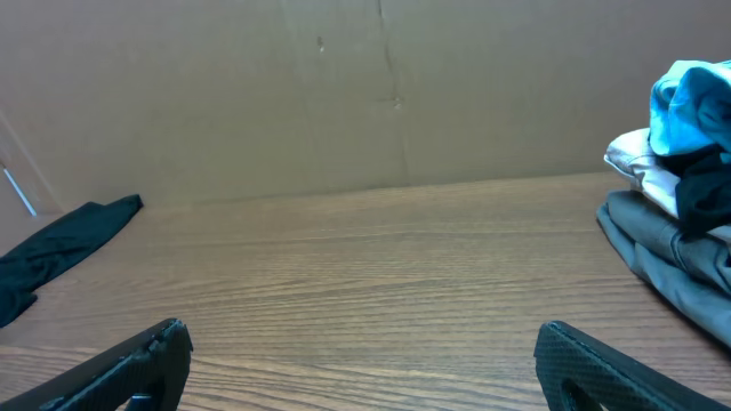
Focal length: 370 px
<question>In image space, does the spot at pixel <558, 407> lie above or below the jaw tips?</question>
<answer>below</answer>
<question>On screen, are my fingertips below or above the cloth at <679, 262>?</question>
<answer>below</answer>
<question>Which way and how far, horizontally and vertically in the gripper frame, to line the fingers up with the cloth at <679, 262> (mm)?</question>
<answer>269 mm right, then 104 mm down</answer>
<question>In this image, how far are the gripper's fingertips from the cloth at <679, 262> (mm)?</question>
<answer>348 mm</answer>
